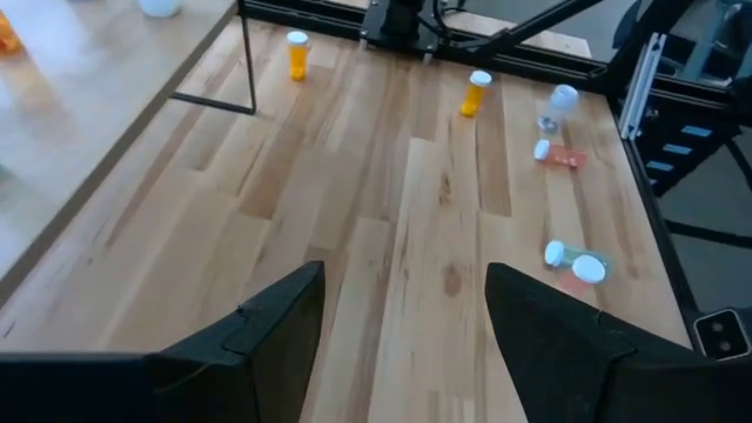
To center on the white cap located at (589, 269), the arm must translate right.
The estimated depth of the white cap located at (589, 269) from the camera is 35 centimeters.
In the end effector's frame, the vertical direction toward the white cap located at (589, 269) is down.
